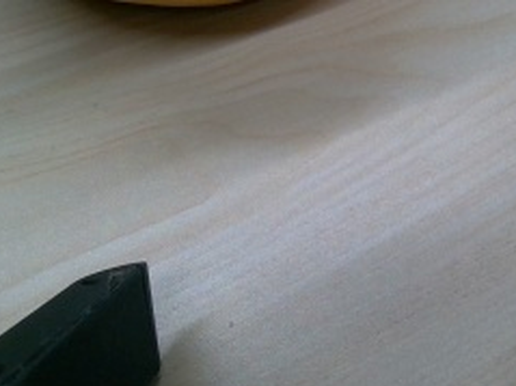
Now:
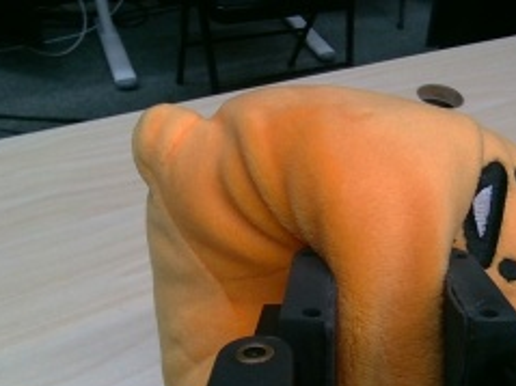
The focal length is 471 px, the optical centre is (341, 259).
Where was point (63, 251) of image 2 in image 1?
out of view
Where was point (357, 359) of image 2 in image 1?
moved
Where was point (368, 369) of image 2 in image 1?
moved
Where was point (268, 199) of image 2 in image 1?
out of view
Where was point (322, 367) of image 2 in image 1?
on the gripper
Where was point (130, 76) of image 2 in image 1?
out of view
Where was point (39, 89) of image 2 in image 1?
out of view
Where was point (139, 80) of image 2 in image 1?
out of view
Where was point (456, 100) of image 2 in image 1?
out of view
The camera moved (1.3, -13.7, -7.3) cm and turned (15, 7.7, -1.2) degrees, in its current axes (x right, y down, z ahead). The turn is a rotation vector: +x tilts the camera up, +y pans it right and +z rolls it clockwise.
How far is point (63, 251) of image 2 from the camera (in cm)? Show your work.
Same point in image 1: out of view, so can't triangulate
Depth by eye ≈ 30.5 cm
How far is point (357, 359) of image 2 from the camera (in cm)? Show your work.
Same point in image 1: it moved, so can't triangulate
Depth by eye ≈ 8.6 cm
